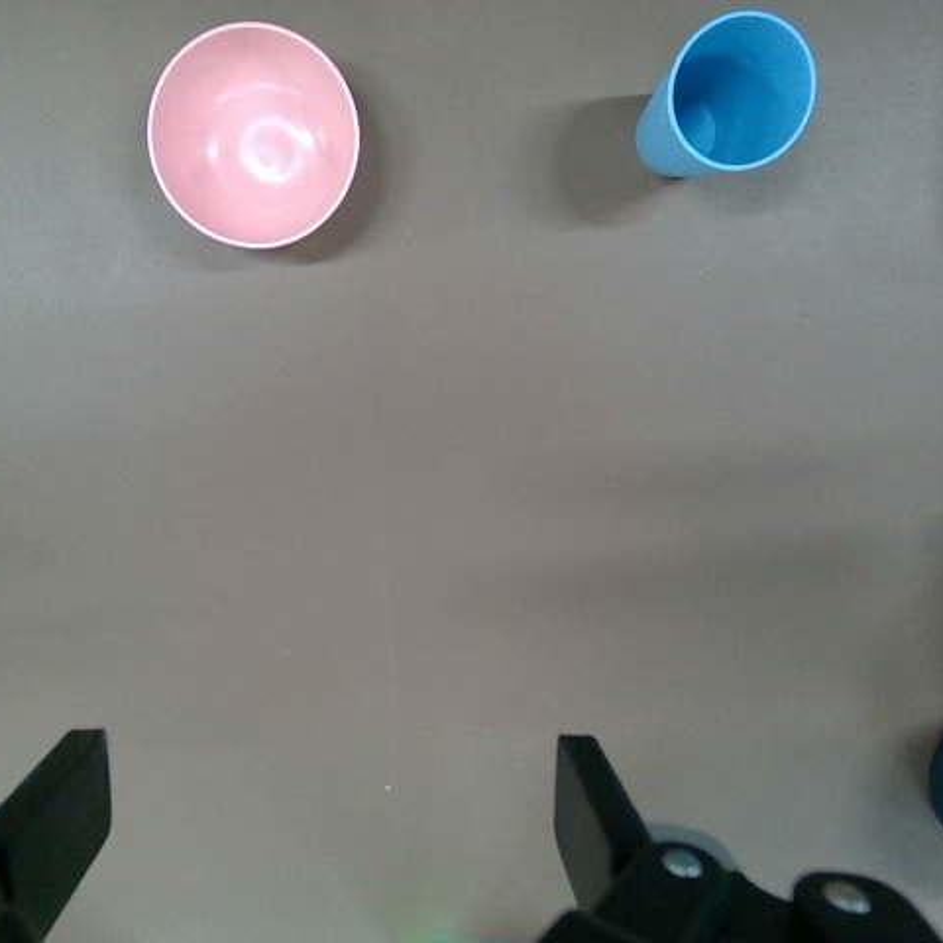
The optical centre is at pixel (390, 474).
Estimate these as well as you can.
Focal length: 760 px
Query: Relative to the camera, where is the blue cup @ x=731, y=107? Axes are x right, y forward, z up; units are millimetres.
Result: (224, 495, 241)
